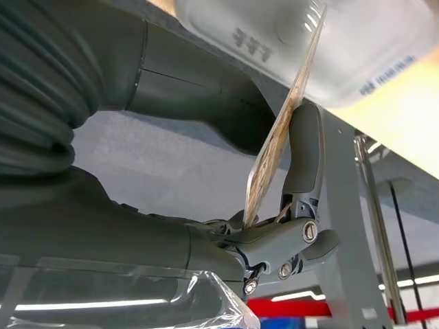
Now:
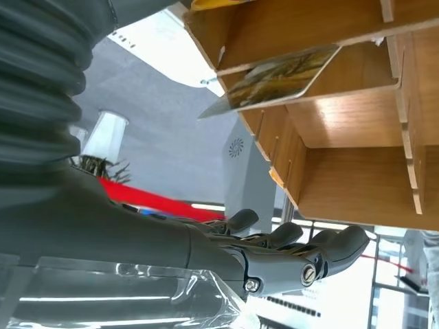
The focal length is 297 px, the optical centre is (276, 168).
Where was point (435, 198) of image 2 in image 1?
out of view
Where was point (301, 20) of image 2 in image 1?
out of view
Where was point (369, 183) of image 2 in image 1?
out of view
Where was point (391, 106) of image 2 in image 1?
out of view
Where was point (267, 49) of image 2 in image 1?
out of view
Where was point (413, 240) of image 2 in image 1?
out of view
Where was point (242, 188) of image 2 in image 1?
[336, 262]
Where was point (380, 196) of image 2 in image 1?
out of view
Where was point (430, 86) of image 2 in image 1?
out of view
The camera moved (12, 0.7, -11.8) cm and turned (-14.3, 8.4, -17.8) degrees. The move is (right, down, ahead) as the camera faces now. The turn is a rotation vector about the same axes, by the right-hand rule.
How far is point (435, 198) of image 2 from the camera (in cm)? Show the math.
Same point in image 1: out of view, so can't triangulate
Depth by eye ≈ 18.7 cm
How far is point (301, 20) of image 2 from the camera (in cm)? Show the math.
Same point in image 1: out of view, so can't triangulate
Depth by eye ≈ 14.1 cm
